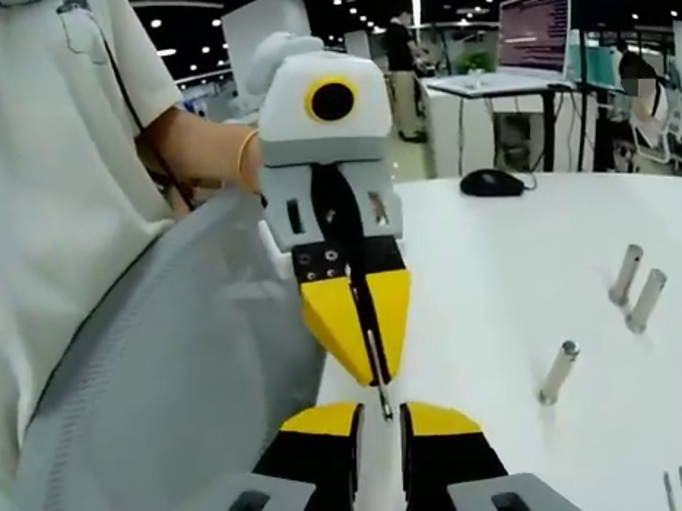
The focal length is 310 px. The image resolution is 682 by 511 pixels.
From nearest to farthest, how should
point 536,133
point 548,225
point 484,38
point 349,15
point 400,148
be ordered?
point 548,225 < point 536,133 < point 400,148 < point 484,38 < point 349,15

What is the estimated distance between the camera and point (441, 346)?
0.832 feet

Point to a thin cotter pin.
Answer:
(384, 400)

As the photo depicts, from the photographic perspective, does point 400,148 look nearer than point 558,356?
No

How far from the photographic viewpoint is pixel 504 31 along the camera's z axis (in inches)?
24.78

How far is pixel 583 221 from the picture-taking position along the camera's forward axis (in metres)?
0.350

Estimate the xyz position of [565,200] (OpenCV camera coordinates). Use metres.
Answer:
(0.363, -0.095, 0.403)

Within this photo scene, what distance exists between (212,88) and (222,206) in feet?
17.025

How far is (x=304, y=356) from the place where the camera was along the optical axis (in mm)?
284

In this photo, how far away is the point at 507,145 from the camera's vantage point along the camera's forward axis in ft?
7.250

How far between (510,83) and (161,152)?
646mm

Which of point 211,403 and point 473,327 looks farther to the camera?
point 473,327

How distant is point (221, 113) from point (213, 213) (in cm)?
432.1

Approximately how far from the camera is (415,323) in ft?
0.935

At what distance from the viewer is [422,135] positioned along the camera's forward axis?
3.481 metres

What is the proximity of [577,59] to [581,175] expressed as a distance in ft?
5.015

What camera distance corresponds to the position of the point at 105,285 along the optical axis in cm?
17.4

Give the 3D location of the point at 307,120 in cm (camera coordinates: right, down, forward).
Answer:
(-1.9, -7.1, 15.2)
